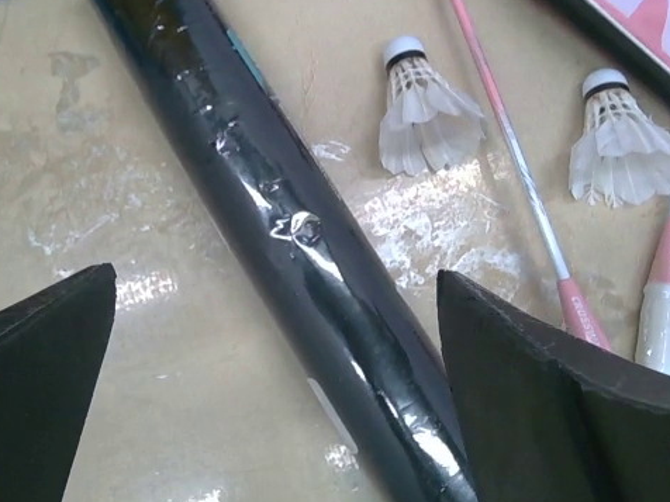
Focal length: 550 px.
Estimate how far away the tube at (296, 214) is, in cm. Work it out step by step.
Real size ≈ 6.3 cm
Endpoints: (235, 253), (336, 189)
Size in pixels = √((336 - 235)² + (253 - 189)²) = 120 px
Distance = focal length × real size / size in pixels = 550 × 6.3 / 120 = 28.9 cm
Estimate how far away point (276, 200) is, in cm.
28.3
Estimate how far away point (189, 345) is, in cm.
32.1
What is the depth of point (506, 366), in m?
0.10
